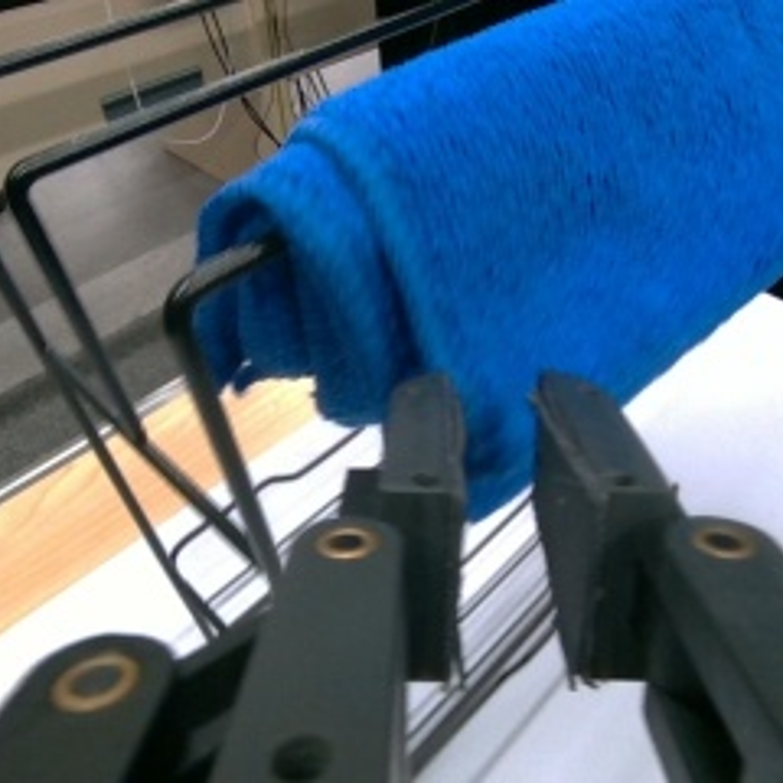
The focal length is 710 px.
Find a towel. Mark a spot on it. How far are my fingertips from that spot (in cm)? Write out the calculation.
Where the fingertips would meet: pixel (482, 438), depth ≈ 11.4 cm
Towel: pixel (543, 200), depth ≈ 12.6 cm
Ahead = object depth - fingertip depth = 12.6 - 11.4 = 1.2 cm
Right of the fingertips ≈ 1.2 cm
Down from the fingertips ≈ -4.2 cm
Distance = √(ahead² + right² + down²) = √(1.2² + 1.2² + (-4.2)²) = 4.5 cm
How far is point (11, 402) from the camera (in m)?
1.298
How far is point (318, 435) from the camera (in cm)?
42.6
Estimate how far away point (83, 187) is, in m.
1.824
